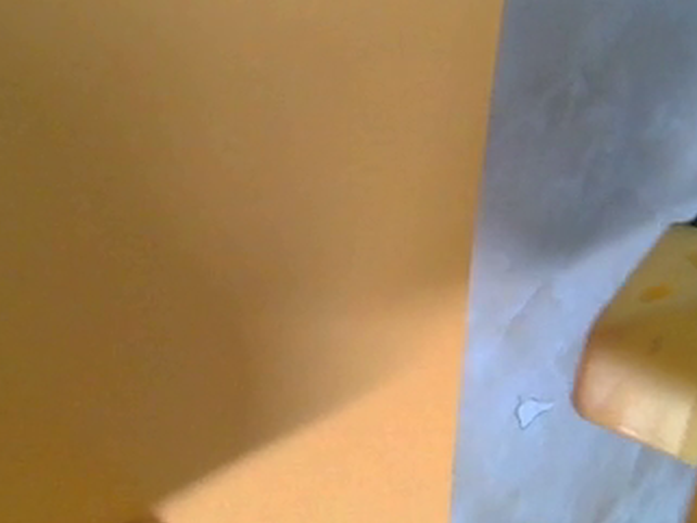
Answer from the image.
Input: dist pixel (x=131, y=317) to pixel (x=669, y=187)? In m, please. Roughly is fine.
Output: About 0.17 m.
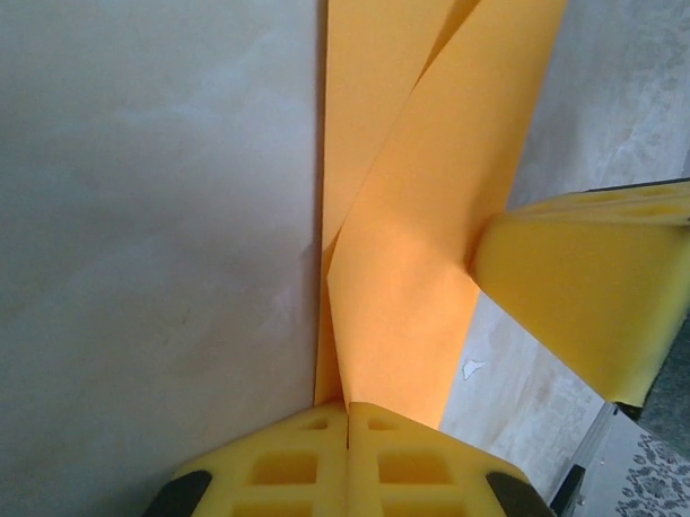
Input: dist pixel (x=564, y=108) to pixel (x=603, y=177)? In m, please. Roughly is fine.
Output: About 0.08 m.
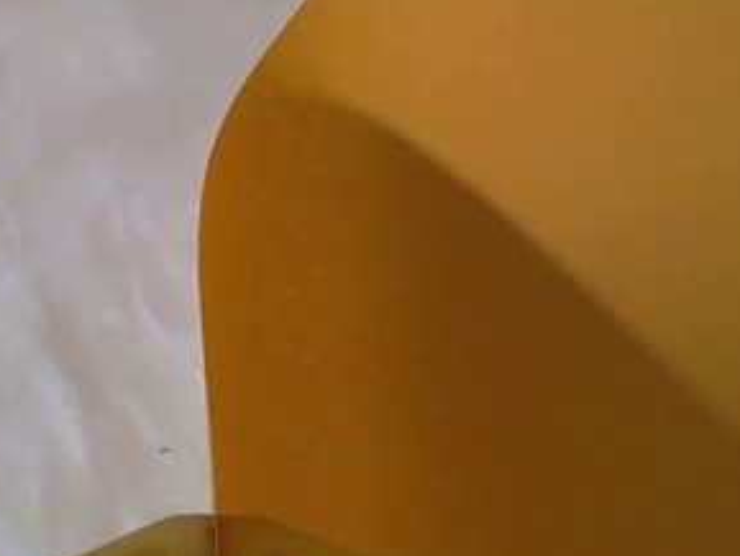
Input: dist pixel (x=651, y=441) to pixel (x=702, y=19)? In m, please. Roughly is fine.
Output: About 0.04 m.
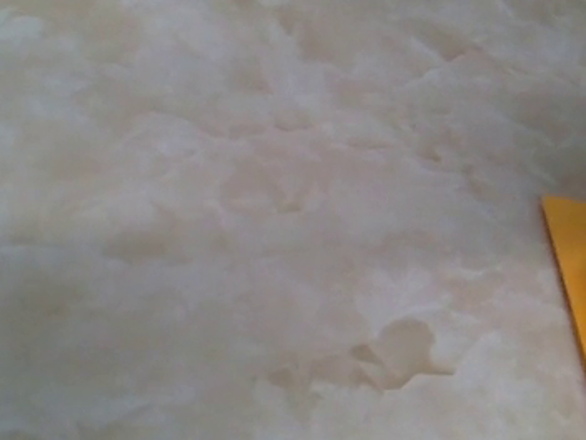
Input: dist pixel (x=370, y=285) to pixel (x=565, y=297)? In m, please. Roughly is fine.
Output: About 0.10 m.
